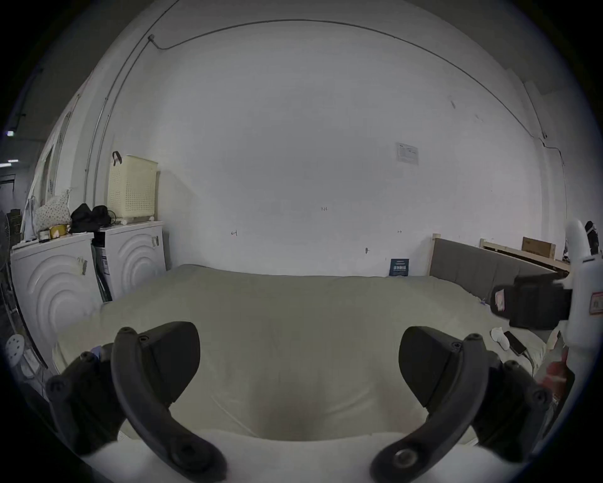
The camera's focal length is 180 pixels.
- So how far away from us is the surface at [334, 125] in this picture? (in inches)
- 44.4 inches
- Check whether the distance from the camera to the surface at [414, 282] exceeds 60 inches. Return a boolean.
- false
- What is the true 3D distance from the surface at [260, 216] to the surface at [414, 282]? (in inches)
- 46.4 inches
- From the camera, how far is the surface at [413, 150]? (in inches)
- 45.6 inches
